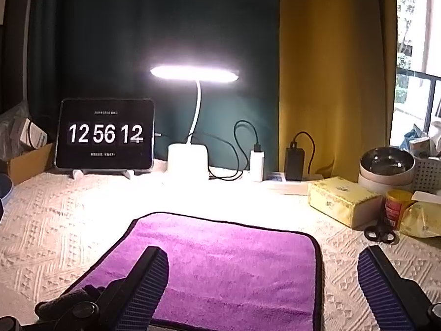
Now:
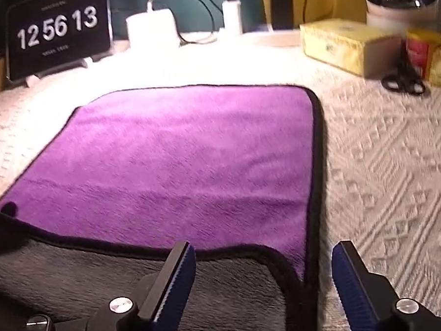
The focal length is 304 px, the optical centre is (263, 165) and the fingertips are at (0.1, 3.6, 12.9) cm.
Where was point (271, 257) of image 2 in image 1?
out of view
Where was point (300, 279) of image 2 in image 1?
out of view
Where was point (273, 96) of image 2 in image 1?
[288, 241]
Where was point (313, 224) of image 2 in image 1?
[317, 325]
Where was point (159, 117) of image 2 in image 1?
[208, 245]
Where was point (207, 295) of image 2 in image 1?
out of view
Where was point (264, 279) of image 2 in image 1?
out of view
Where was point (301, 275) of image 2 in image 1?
out of view
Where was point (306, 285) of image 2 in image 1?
out of view
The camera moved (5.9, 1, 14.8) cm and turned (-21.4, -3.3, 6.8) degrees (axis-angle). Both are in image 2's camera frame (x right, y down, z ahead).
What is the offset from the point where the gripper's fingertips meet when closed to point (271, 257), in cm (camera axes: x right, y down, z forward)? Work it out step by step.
Match in image 1: out of view, so can't triangulate
Estimated depth ≈ 15.5 cm
Right of the camera = (x - centre x) × depth / focal length = (271 - 263) × 15.5 / 304 = 0.4 cm
Down from the camera = (y - centre y) × depth / focal length = (257 - 165) × 15.5 / 304 = 4.7 cm
From the fingertips = (right, down, depth) - fingertips = (0.4, 4.7, 15.5) - (0.1, 3.6, 12.9) = (0.3, 1.1, 2.6) cm
Is that point where the fingertips would close? no
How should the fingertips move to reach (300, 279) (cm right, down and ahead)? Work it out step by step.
Match in image 1: out of view, so can't triangulate
Estimated depth ≈ 13.8 cm
Right of the camera ≈ 1.8 cm
Down from the camera ≈ 5.5 cm
From the fingertips = (right, down, depth) - fingertips = (1.8, 5.5, 13.8) - (0.1, 3.6, 12.9) = (1.7, 1.9, 0.9) cm
Is that point where the fingertips would close? no
